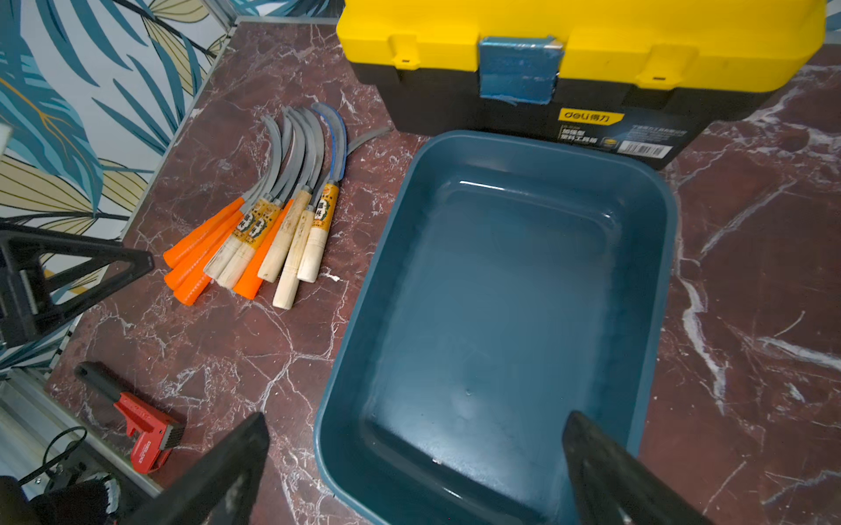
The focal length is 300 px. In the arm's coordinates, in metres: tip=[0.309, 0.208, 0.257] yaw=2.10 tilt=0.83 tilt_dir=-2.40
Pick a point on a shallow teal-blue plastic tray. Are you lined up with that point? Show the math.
Shallow teal-blue plastic tray: pixel (503, 329)
Where the gripper would land if lowered vertically: (463, 389)
Gap right in the picture ≈ 0.047 m
Gap up in the picture ≈ 0.058 m
Picture right, in the arm's axes = (cos(yaw), sin(yaw)) = (cos(2.10), sin(2.10)) = (-0.505, 0.863)
Picture up, in the arm's axes = (-sin(yaw), cos(yaw)) = (-0.863, -0.505)
Move = gap right × picture right + gap up × picture up = 0.047 × (-0.505, 0.863) + 0.058 × (-0.863, -0.505) = (-0.074, 0.011) m
Target = tip + move = (0.309, 0.208) + (-0.074, 0.011) = (0.235, 0.219) m
Distance to move = √((-0.074)² + 0.011²) = 0.075 m
Lined up (within 0.02 m)? 0.075 ≥ 0.02, so no
